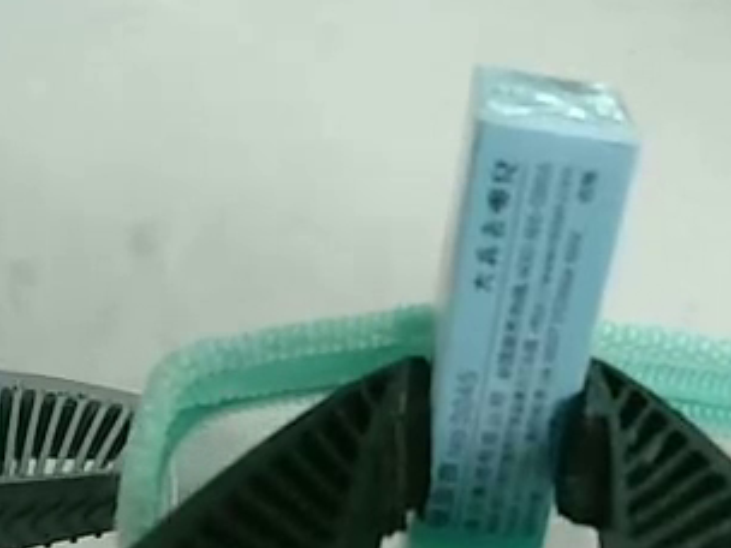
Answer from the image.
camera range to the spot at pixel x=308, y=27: 17.1 inches
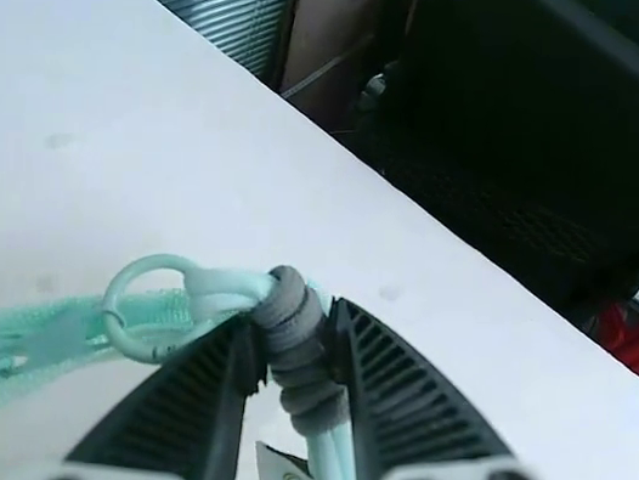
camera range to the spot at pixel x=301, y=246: 17.0 inches
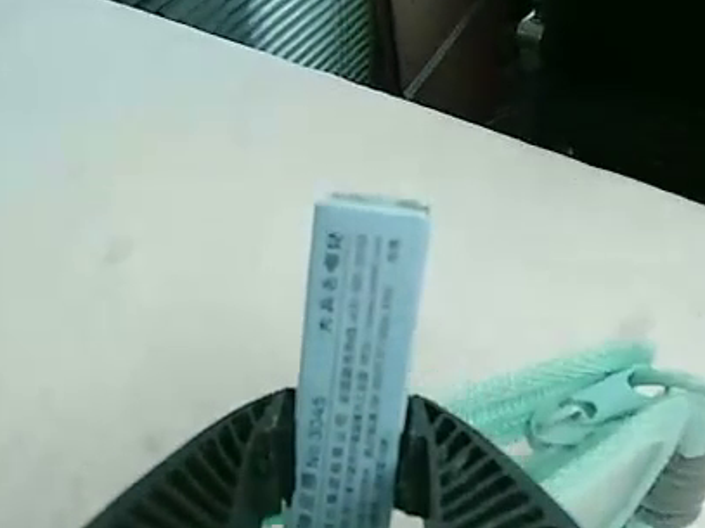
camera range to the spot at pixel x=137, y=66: 22.5 inches
